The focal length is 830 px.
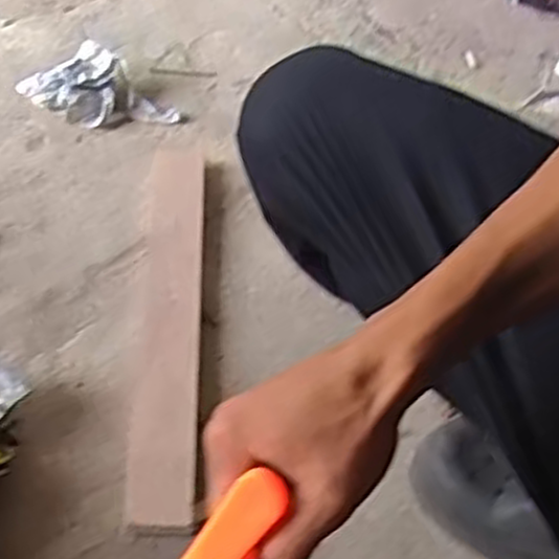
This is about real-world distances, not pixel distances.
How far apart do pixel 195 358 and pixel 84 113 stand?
38.1 cm

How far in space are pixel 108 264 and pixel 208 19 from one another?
0.487 meters

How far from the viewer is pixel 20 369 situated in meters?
0.780

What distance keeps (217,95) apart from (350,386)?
78.4cm

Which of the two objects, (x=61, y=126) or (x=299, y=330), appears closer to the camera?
(x=299, y=330)

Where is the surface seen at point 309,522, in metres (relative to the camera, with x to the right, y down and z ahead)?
(0.012, 0.099, 0.335)

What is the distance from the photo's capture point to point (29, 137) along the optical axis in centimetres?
99.9

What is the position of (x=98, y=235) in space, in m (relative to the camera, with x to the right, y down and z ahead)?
(-0.199, -0.049, 0.905)

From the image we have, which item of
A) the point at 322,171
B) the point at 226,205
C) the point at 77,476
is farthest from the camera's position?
the point at 226,205

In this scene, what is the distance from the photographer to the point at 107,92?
1.016 m

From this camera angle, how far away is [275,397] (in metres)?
0.366

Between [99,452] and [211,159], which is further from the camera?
[211,159]

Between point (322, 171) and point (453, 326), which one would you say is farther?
point (322, 171)

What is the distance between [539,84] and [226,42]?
43.6cm

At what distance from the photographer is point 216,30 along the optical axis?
3.866 ft

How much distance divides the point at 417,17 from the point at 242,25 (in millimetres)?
265

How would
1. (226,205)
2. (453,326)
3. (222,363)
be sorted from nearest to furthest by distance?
(453,326) → (222,363) → (226,205)

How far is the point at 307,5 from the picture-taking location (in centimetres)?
124.3

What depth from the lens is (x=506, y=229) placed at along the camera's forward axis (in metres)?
0.392

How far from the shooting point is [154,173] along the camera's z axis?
0.971 meters

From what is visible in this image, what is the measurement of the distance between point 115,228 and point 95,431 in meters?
0.261

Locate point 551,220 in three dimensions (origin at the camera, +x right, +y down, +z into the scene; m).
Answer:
(0.127, -0.028, 0.389)

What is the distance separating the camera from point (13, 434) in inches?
28.60
